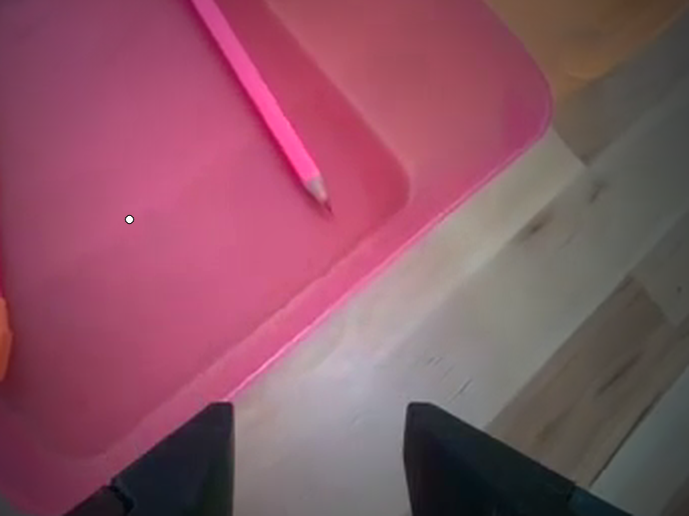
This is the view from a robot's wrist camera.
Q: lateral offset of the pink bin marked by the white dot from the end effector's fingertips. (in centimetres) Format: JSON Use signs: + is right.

{"right_cm": -5.9}

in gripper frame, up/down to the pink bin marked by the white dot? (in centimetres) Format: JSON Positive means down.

{"down_cm": -1.3}

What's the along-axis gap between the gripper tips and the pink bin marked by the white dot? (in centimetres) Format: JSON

{"answer_cm": 12.1}

